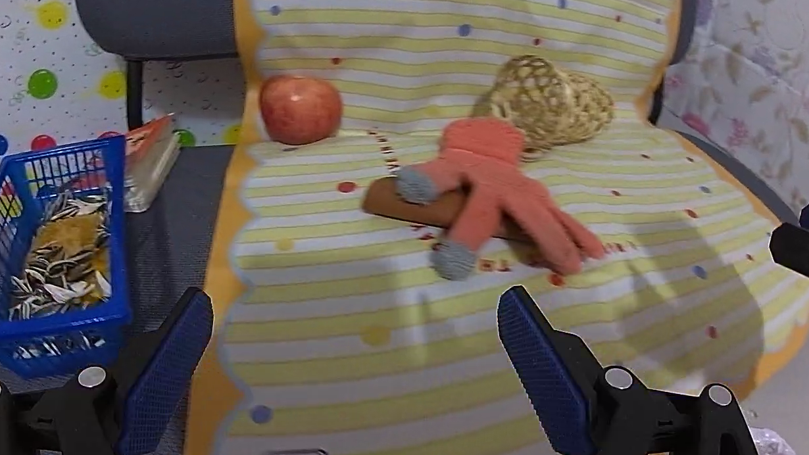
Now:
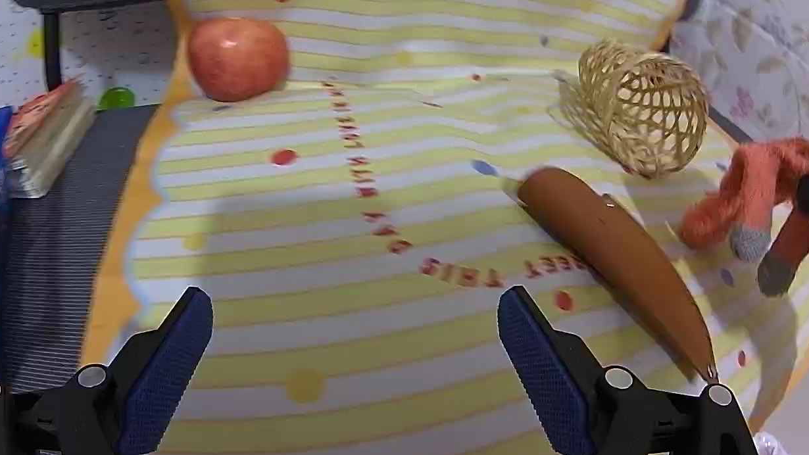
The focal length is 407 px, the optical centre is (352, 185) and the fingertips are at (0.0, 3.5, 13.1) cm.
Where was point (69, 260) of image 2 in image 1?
[178, 257]
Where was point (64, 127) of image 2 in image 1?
[160, 157]
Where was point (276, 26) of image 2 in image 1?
[331, 84]
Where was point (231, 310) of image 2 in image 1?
[317, 288]
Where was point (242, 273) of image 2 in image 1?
[323, 265]
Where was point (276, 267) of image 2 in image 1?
[348, 260]
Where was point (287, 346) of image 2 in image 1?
[360, 310]
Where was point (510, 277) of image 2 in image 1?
[517, 265]
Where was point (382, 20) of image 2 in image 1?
[415, 79]
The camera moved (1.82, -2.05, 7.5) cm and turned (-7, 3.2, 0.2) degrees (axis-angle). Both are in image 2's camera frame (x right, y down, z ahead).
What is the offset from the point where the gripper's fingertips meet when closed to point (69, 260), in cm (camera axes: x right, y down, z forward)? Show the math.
In image 1: (178, 257)
Lens distortion: too large to triangulate
Estimated depth ≈ 17.0 cm
Right of the camera ≈ -14.6 cm
Down from the camera ≈ 3.9 cm
Offset = (right, down, depth) - fingertips = (-14.6, 3.9, 17.0) - (0.0, 3.5, 13.1) = (-14.6, 0.4, 3.9) cm
Between the fingers? no
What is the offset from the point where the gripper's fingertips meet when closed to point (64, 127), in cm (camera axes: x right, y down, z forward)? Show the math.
In image 1: (160, 157)
Lens distortion: too large to triangulate
Estimated depth ≈ 22.9 cm
Right of the camera ≈ -20.0 cm
Down from the camera ≈ -4.0 cm
Offset = (right, down, depth) - fingertips = (-20.0, -4.0, 22.9) - (0.0, 3.5, 13.1) = (-20.0, -7.5, 9.8) cm
Between the fingers? no
